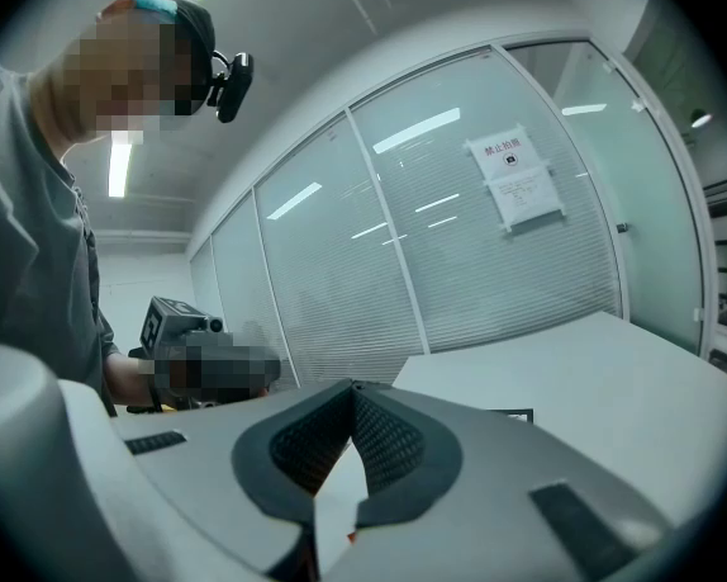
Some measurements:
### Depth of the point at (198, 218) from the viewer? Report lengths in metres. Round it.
2.17 metres

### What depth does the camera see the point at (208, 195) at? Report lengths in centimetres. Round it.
196 centimetres

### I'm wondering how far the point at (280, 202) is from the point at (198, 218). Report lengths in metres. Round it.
2.01 metres

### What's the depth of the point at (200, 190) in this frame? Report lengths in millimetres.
2094 millimetres

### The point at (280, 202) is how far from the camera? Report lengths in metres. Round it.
1.36 metres

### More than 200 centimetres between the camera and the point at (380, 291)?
no

